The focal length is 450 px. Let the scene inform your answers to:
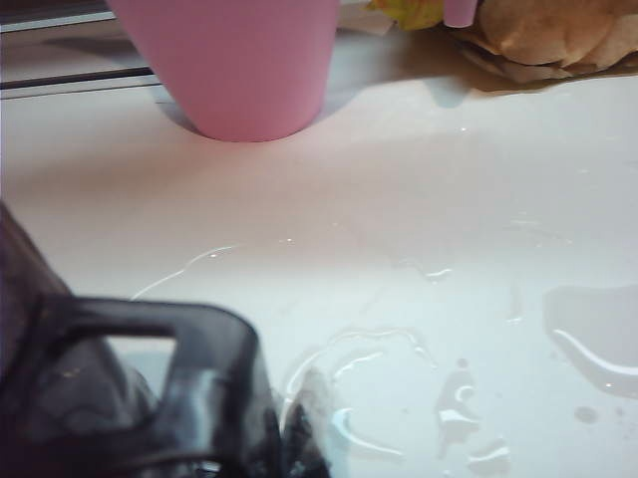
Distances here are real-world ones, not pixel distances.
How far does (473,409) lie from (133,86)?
316 millimetres

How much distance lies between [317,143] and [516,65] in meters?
0.129

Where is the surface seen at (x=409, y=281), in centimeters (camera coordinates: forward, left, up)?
(17.3, -3.2, -1.7)

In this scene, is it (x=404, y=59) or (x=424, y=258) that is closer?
(x=424, y=258)

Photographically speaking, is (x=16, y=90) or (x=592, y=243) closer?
(x=592, y=243)

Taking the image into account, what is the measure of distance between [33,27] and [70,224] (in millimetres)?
364

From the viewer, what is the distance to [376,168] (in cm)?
22.6

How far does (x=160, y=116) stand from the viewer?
0.969ft

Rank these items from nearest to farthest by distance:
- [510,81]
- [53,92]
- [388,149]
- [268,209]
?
[268,209] < [388,149] < [510,81] < [53,92]

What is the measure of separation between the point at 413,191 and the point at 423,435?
11.1cm

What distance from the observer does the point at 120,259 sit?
204 millimetres

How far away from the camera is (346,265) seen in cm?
18.3

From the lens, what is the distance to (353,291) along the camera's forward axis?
17.3 centimetres

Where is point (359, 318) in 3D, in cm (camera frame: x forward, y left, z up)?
(16.4, -1.3, -2.9)

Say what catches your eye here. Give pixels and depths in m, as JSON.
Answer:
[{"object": "crumpled bag", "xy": [549, 36], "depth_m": 0.265}]

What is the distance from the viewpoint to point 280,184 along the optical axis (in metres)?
0.227

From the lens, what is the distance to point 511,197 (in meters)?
0.198

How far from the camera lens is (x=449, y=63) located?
294 mm
